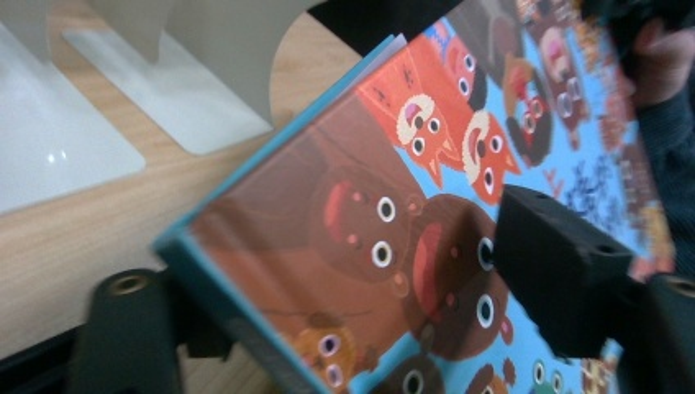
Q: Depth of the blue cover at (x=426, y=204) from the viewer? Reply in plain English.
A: The blue cover at (x=426, y=204) lies at roughly 9.3 centimeters from the camera.
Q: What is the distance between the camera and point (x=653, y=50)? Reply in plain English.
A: The distance between the lens and point (x=653, y=50) is 23.0 centimeters.
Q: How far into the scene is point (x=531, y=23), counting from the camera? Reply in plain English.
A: Point (x=531, y=23) has a depth from the camera of 16.3 centimeters.
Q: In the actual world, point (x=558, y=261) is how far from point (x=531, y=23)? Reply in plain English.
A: The straight-line distance between point (x=558, y=261) and point (x=531, y=23) is 13.5 centimeters.
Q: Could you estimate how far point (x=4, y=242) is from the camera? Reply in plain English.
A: The depth of point (x=4, y=242) is 14.3 centimeters.
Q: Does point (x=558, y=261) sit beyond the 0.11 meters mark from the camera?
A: No
